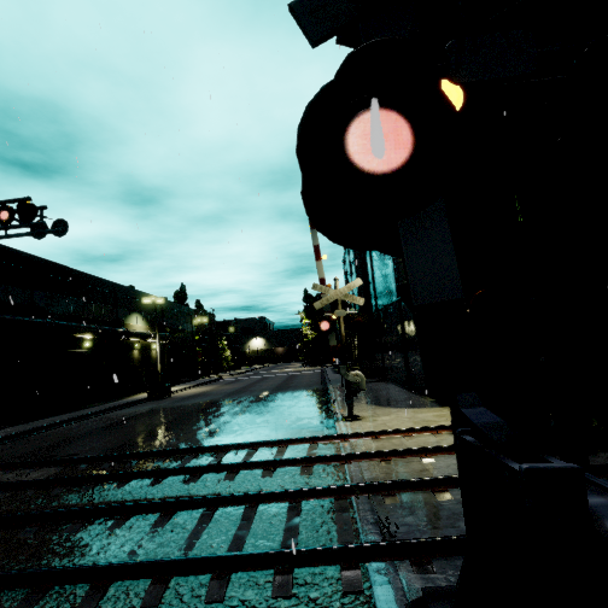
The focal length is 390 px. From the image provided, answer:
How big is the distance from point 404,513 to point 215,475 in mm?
4733

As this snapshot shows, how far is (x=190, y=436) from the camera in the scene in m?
14.9

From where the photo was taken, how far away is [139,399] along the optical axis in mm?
30966

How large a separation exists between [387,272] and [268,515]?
65.0 ft

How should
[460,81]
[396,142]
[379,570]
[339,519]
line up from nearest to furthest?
[396,142] → [460,81] → [379,570] → [339,519]

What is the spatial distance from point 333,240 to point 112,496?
8772mm

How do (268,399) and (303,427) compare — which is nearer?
(303,427)

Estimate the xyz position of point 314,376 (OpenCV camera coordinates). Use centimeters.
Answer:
(115, 821, 4321)

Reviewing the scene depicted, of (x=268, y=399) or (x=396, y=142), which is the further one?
(x=268, y=399)

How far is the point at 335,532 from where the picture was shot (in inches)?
216

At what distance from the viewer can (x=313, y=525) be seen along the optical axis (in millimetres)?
5796

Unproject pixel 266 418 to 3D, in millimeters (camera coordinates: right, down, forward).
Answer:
(-1753, 5263, 17611)

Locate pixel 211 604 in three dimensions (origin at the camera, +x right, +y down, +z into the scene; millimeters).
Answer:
(-1018, 3324, 4124)

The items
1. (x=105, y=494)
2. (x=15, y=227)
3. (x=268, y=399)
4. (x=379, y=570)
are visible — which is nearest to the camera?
(x=379, y=570)

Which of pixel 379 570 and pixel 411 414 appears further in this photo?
pixel 411 414

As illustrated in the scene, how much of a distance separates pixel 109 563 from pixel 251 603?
6.41ft

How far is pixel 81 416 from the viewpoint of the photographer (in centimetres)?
2326

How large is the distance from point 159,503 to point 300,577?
3.44 m

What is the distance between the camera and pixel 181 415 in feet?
69.2

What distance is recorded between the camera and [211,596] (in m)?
4.20

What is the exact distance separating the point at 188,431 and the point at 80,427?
8.22 meters

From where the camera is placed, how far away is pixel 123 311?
1505 inches

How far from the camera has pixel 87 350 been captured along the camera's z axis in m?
31.1
